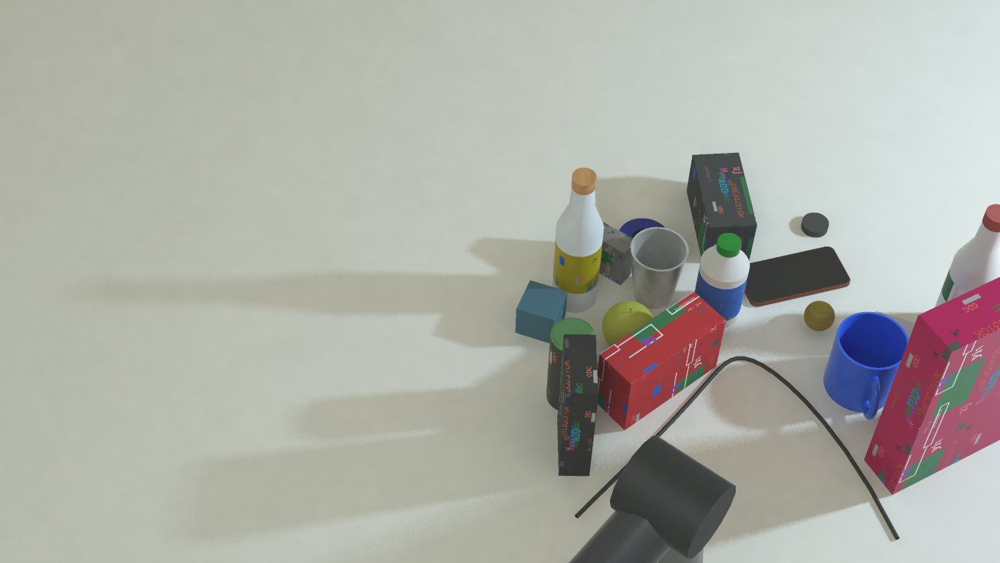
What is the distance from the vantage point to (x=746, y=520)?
5.934 ft

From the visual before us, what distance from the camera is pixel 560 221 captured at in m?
1.902

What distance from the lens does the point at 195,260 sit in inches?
80.63

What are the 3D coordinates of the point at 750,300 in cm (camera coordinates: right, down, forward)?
(33.1, 2.5, 201.1)

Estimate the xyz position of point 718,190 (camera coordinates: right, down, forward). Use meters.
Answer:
(0.294, -0.122, 2.042)

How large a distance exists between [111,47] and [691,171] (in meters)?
0.905

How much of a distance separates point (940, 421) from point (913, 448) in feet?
0.147

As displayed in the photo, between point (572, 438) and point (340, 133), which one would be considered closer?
point (572, 438)

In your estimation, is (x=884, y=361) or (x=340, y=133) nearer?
(x=884, y=361)

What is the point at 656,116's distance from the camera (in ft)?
7.325

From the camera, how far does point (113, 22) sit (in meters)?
2.344

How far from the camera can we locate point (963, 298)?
165.2cm

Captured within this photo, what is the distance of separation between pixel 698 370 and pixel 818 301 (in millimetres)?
192

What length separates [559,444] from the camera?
1827 mm

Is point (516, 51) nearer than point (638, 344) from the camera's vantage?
No

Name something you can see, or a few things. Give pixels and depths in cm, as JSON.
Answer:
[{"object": "phone", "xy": [795, 276], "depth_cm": 203.5}, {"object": "cap", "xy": [814, 224], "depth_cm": 209.0}]

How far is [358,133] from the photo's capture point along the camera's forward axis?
7.223 feet

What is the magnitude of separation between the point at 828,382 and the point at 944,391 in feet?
0.815
